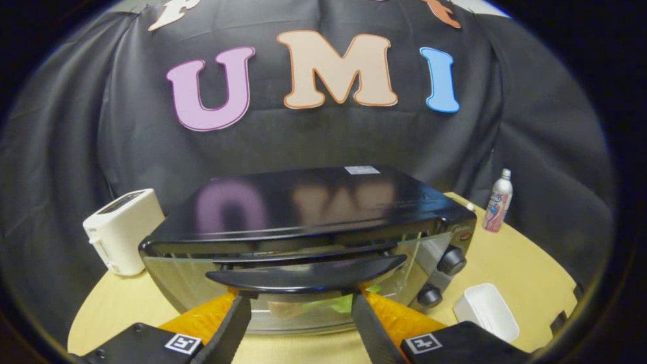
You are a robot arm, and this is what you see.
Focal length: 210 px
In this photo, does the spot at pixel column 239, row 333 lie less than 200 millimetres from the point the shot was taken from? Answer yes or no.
Yes.
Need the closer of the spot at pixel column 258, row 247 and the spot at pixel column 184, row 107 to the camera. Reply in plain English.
Closer: the spot at pixel column 258, row 247
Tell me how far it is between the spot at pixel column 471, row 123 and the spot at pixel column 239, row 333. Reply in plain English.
It comes to 979 millimetres.
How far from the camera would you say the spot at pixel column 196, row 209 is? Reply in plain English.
Approximately 192 millimetres.
